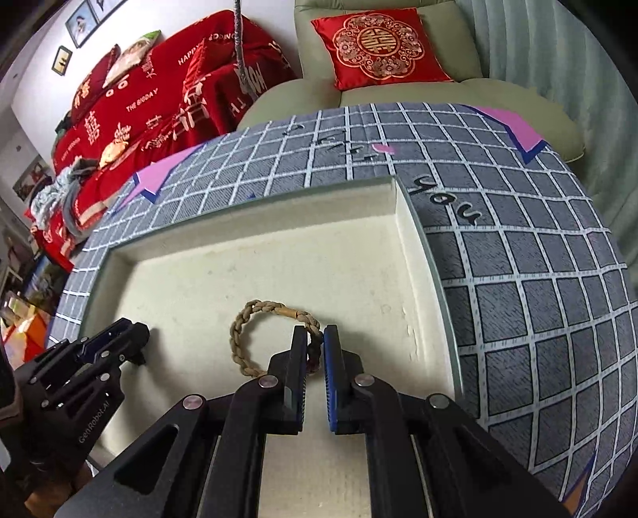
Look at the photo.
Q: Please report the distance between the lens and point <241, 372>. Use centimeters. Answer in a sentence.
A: It's 13.4 cm away.
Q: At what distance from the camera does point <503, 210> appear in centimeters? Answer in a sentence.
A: That's 15.1 cm.
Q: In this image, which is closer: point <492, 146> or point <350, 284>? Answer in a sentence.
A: Point <350, 284> is nearer the lens.
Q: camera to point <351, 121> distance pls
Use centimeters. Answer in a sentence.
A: That's 26.3 cm.
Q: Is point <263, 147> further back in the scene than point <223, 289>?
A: yes
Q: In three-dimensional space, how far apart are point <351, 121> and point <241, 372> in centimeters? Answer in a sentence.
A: It's about 29.6 cm.
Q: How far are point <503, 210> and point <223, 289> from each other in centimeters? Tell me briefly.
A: Looks like 22.9 cm.
